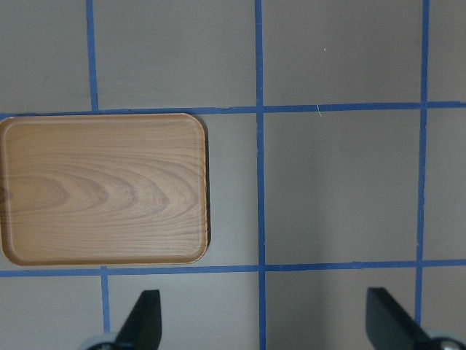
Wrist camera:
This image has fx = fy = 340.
tool tip to the tray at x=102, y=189 along axis = 347 mm
TCP lateral offset to the tray = 214 mm left
